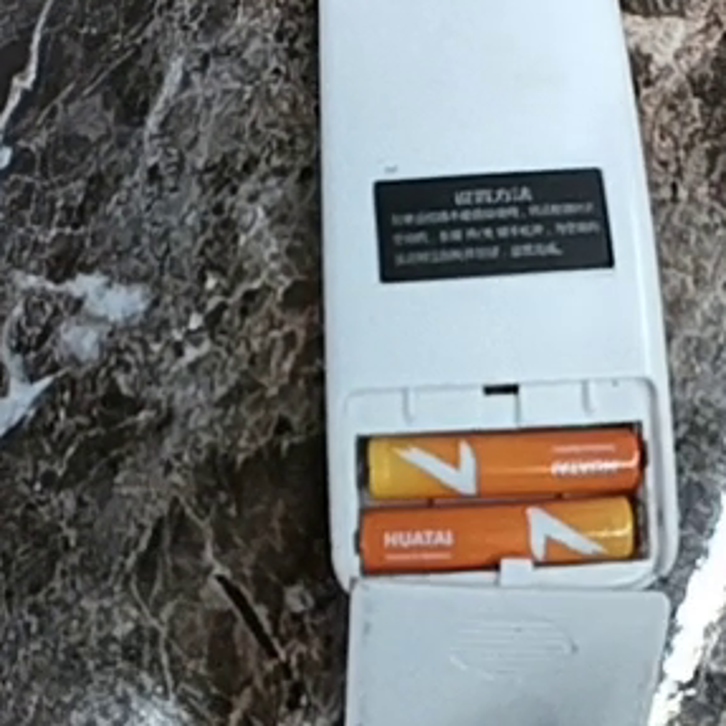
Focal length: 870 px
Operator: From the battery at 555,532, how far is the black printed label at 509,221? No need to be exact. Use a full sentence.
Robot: distance from the battery at 555,532 to the black printed label at 509,221 is roughly 0.05 m
